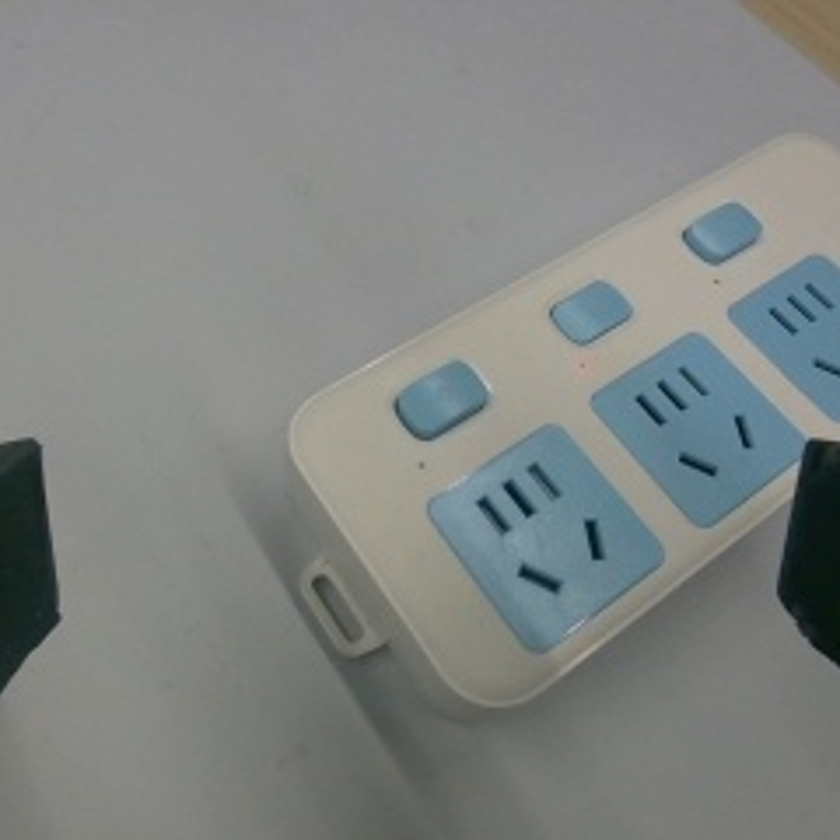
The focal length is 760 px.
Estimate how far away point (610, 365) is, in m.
0.160
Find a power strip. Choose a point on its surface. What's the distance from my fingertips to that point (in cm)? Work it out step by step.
Where the fingertips would meet: pixel (408, 463), depth ≈ 11.2 cm
Power strip: pixel (659, 421), depth ≈ 15.5 cm
Forward = object depth - fingertip depth = 15.5 - 11.2 = 4.3 cm
Right of the fingertips ≈ 5.4 cm
Down from the fingertips ≈ -0.6 cm
Total distance = √(forward² + right² + down²) = √(4.3² + 5.4² + (-0.6)²) = 6.9 cm
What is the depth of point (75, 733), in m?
0.149
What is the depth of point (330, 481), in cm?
14.6
